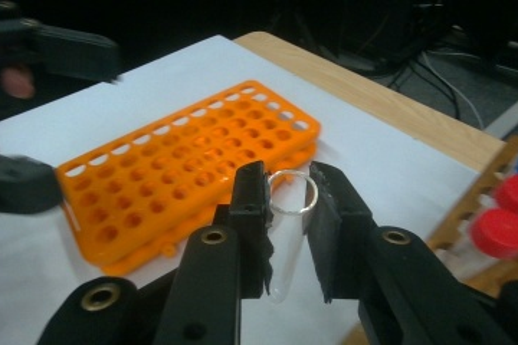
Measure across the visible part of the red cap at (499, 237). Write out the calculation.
Actual size ≈ 2.1 cm
Edges: (491, 255), (512, 213)
Apparent size = √((512 - 491)² + (255 - 213)²) = 47 px
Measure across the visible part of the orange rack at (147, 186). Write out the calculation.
Actual size ≈ 23.9 cm
Edges: (72, 230), (313, 121)
Apparent size = √((313 - 72)² + (230 - 121)²) = 265 px
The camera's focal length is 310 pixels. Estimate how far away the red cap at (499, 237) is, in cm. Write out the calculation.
Distance from the camera = focal length · actual size / apparent size = 310 · 2.1 / 47 = 13.9 cm
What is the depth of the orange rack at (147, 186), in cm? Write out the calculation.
Distance from the camera = focal length · actual size / apparent size = 310 · 23.9 / 265 = 28.0 cm
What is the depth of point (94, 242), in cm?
23.8
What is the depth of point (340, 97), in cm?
46.3
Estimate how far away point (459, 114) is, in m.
1.364
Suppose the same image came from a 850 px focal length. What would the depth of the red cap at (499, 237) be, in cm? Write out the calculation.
Distance from the camera = focal length · actual size / apparent size = 850 · 2.1 / 47 = 38.0 cm
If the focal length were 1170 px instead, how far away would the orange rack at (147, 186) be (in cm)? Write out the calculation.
Distance from the camera = focal length · actual size / apparent size = 1170 · 23.9 / 265 = 105.5 cm
